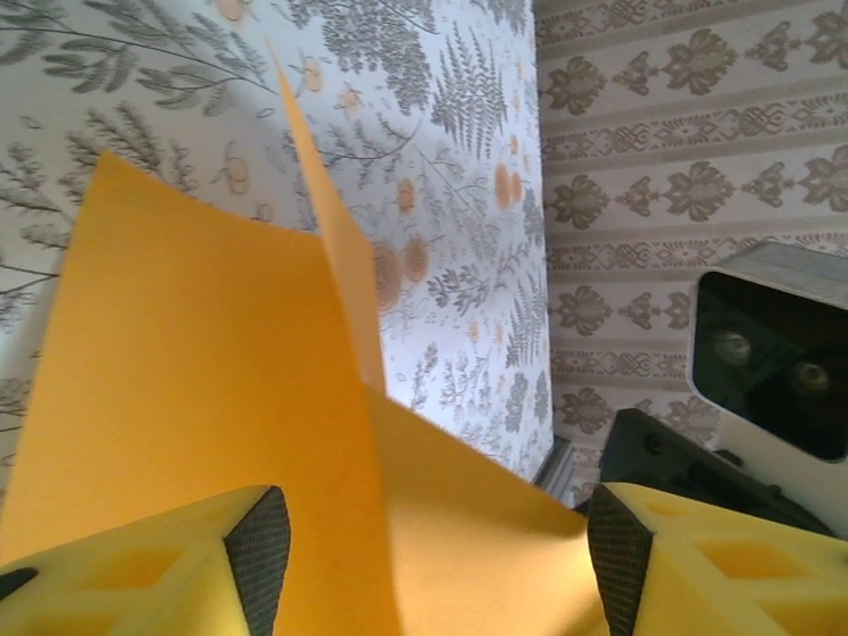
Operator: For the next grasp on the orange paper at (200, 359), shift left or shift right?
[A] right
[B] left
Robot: B
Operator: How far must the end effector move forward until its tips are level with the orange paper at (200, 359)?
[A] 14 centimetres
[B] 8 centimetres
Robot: B
